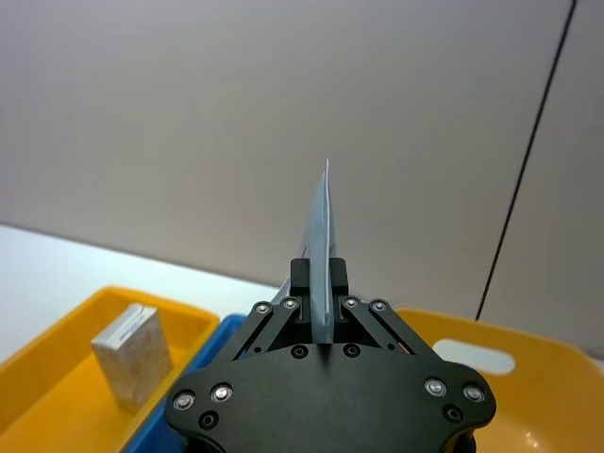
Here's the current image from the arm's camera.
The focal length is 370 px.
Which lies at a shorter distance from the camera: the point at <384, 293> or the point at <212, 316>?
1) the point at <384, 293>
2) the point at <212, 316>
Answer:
2
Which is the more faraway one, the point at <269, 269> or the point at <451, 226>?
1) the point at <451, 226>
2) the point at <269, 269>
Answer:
2
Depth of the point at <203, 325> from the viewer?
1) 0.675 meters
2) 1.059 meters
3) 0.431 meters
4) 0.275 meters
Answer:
3
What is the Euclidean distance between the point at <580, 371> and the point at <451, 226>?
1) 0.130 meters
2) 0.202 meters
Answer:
2
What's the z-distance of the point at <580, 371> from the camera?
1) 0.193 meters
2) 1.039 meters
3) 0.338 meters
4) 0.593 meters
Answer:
3
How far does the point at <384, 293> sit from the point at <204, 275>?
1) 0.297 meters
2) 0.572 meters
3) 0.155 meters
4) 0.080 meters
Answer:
1
